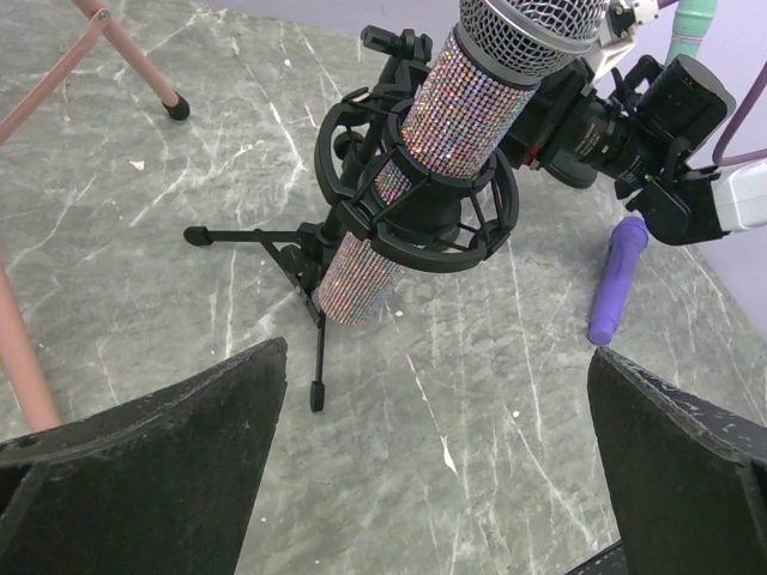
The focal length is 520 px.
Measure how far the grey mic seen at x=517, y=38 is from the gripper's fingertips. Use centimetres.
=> 10.3
